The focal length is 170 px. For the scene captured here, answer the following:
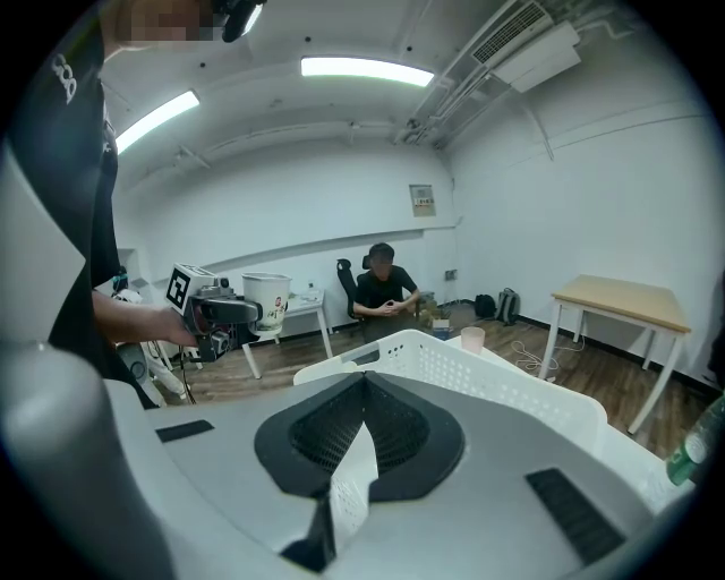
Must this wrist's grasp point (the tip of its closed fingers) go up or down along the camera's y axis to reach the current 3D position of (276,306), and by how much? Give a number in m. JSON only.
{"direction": "up", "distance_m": 0.031}

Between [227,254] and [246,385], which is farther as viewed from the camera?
[227,254]

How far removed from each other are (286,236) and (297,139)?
1.55 meters

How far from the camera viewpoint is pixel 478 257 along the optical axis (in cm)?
254.2

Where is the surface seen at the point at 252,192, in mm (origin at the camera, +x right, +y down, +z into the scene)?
(-1703, -1508, 2147)

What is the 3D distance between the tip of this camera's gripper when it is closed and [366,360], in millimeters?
240

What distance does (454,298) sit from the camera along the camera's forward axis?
309.4 cm

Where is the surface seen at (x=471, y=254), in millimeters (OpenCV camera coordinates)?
(1871, -629, 2661)

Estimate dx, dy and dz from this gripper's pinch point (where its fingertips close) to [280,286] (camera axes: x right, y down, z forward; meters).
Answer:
(-0.107, -0.059, 0.116)

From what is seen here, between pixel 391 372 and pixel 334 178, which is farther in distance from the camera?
pixel 334 178

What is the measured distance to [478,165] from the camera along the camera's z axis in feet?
6.63

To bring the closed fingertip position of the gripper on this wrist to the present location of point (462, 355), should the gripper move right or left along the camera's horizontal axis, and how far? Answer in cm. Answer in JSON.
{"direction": "right", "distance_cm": 16.9}

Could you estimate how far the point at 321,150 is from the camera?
2217mm

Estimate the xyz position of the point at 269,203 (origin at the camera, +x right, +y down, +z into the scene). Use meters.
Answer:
(-1.423, -1.315, 2.238)

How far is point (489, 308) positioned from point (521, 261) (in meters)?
0.84

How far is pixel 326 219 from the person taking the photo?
2446mm

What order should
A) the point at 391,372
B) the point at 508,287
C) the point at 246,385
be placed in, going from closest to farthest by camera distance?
the point at 391,372
the point at 246,385
the point at 508,287

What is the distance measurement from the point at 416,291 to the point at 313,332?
1.91m

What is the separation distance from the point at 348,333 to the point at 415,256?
1.69 meters

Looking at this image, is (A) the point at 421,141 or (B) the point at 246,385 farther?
(A) the point at 421,141

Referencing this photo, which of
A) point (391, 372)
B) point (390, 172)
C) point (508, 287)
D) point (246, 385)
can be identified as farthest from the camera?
point (390, 172)

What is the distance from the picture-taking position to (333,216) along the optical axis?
2.46 m

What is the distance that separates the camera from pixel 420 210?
267.1 cm

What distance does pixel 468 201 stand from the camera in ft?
8.02

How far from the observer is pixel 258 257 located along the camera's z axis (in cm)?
241.0

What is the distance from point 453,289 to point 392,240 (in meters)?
1.51

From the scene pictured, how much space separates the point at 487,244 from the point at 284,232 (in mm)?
3123
